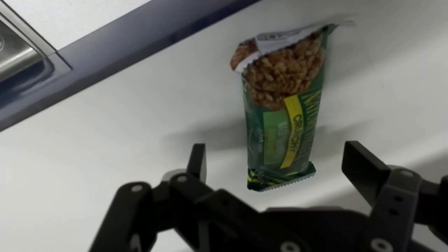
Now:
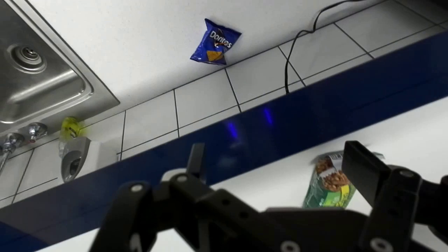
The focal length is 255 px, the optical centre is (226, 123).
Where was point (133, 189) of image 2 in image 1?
on the gripper
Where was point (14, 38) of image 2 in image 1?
out of view
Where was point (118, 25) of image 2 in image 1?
out of view
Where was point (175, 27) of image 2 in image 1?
out of view
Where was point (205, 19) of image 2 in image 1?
out of view
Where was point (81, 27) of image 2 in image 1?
out of view
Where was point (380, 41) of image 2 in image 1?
out of view
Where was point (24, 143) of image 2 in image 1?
out of view
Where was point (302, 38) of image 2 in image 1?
out of view
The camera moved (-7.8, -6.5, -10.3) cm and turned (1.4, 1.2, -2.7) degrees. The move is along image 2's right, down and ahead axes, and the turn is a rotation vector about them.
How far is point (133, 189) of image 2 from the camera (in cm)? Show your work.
Same point in image 1: it moves with the camera, so can't triangulate
Depth by eye ≈ 10.6 cm
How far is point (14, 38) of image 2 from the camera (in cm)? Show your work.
Same point in image 1: out of view, so can't triangulate
Depth by eye ≈ 83.0 cm
